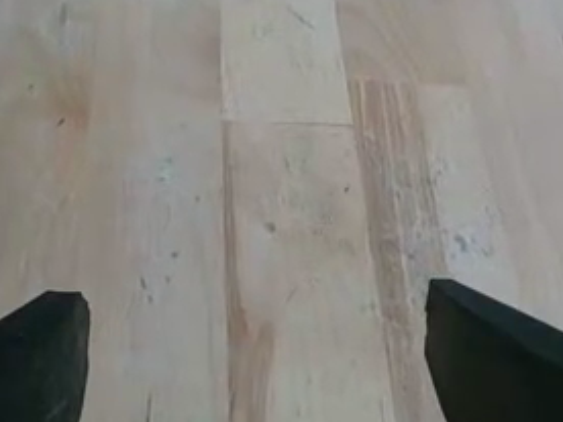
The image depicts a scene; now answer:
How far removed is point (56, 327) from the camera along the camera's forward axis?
0.273 ft

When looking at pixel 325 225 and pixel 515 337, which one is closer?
pixel 515 337

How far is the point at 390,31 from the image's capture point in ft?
0.89

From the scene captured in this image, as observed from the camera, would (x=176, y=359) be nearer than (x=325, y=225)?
Yes

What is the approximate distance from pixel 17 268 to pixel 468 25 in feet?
0.66

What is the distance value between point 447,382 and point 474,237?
13.4 centimetres

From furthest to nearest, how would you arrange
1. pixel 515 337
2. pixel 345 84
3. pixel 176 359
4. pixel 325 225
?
pixel 345 84 > pixel 325 225 > pixel 176 359 > pixel 515 337

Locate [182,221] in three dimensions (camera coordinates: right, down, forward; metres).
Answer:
(-0.032, 0.003, 0.211)

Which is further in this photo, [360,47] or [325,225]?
[360,47]

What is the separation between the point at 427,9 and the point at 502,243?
107mm

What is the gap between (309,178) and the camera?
0.749 feet

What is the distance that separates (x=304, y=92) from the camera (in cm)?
24.7

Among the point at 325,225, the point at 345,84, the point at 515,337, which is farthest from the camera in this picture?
the point at 345,84

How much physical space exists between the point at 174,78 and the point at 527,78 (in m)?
0.14

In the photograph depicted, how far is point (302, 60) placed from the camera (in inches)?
9.99

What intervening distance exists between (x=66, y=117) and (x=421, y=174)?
125 mm

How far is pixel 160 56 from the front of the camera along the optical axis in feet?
0.80

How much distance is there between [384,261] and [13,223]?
11.9 centimetres

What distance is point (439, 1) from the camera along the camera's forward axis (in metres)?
0.28

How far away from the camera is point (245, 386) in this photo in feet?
0.62

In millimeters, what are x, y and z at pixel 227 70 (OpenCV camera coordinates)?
(-20, -53, 245)

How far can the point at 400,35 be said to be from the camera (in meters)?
0.27

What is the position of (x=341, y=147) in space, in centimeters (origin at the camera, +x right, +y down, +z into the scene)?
(2.0, -2.2, 23.7)
